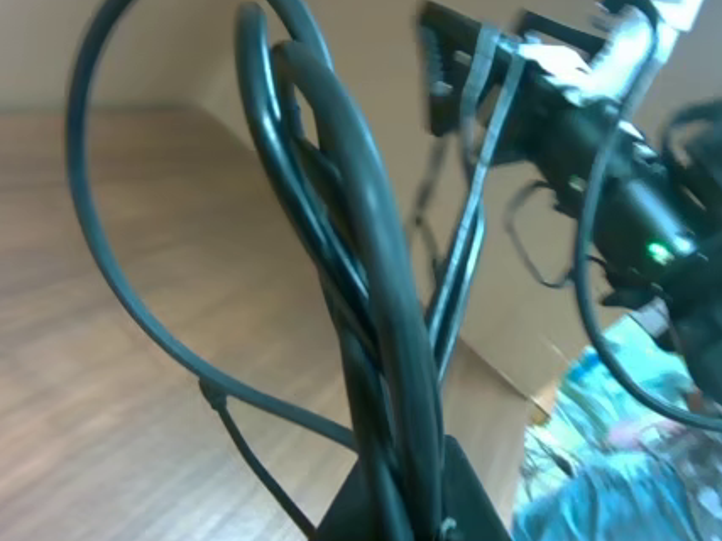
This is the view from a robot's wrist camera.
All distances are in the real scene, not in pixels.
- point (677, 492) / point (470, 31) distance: 1047 mm
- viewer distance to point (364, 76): 902 mm
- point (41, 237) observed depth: 590 mm
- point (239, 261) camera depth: 749 mm
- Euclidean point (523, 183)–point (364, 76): 314 mm
